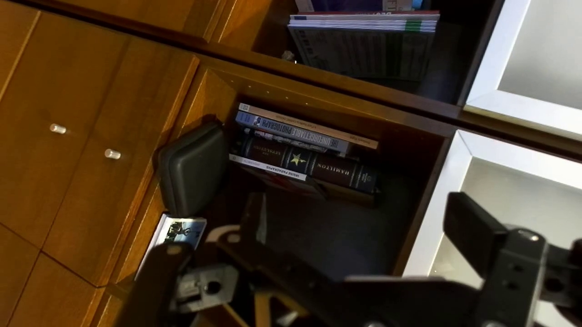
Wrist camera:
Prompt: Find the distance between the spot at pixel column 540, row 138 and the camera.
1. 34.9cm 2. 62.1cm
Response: 1. 34.9cm

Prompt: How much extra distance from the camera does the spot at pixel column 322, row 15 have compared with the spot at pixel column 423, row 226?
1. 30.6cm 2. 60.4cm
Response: 1. 30.6cm

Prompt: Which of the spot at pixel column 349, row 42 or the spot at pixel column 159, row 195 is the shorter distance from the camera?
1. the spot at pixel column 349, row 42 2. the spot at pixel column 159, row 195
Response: 2. the spot at pixel column 159, row 195

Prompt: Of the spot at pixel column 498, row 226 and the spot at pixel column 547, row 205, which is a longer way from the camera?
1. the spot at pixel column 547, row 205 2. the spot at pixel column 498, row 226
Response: 1. the spot at pixel column 547, row 205

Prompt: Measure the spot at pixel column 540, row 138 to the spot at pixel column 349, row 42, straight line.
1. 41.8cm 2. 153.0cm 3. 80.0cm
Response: 1. 41.8cm

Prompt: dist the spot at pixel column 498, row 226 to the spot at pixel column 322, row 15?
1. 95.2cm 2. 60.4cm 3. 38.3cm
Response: 2. 60.4cm

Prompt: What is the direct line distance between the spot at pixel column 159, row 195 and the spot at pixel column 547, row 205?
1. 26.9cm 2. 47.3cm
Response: 2. 47.3cm

